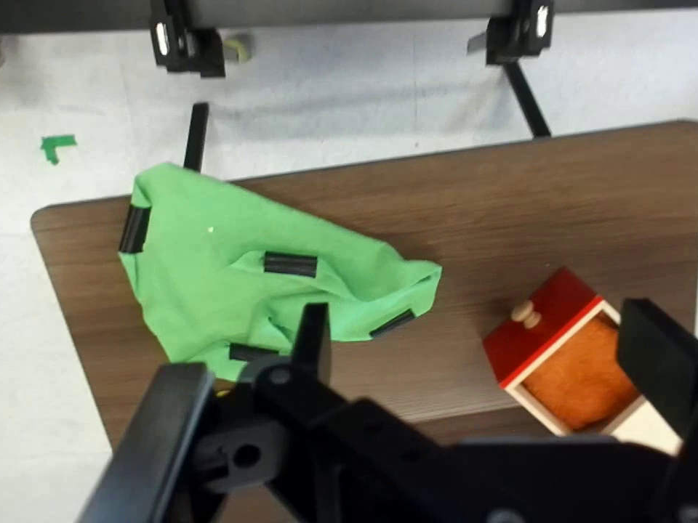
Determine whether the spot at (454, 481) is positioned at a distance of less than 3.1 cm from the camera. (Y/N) N
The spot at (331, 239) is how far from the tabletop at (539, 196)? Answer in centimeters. 19.4 cm
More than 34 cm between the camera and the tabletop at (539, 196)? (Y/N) Y
